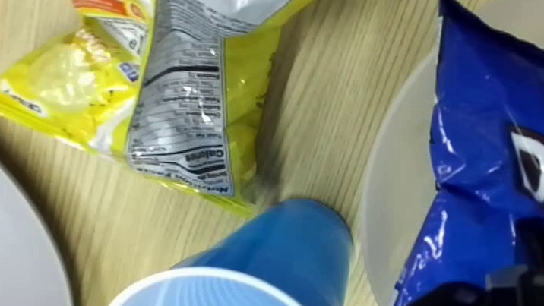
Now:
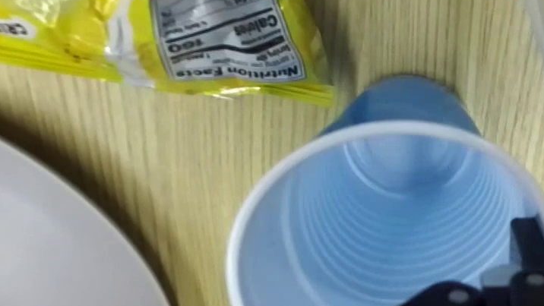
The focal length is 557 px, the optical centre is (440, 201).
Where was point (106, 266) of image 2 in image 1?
[36, 272]
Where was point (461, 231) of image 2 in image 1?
out of view
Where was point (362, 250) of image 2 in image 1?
out of view
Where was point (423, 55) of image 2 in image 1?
[332, 200]
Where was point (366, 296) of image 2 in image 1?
out of view
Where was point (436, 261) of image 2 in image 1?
out of view
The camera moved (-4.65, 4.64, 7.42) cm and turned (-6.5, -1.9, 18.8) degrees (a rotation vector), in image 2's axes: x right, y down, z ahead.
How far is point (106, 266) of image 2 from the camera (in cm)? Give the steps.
Same point in image 1: (36, 272)
Lens distortion: small
Without the rotation = (36, 272) rotated by (6.5, 1.9, -18.8) degrees = (103, 327)
Disparity in y = 327 − 266 = 61 px
Pixels from centre = 327 − 201 = 126 px
Depth = (focal length × move down − pixels from centre × move ahead) ÷ disparity = (557 × 4.64 − 126 × 7.42) ÷ 61 = (2584.48 − 934.92) ÷ 61 = 1649.56 ÷ 61 = 27.0 cm
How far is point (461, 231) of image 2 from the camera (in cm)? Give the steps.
Same point in image 1: out of view, so can't triangulate
Depth by eye ≈ 22.9 cm
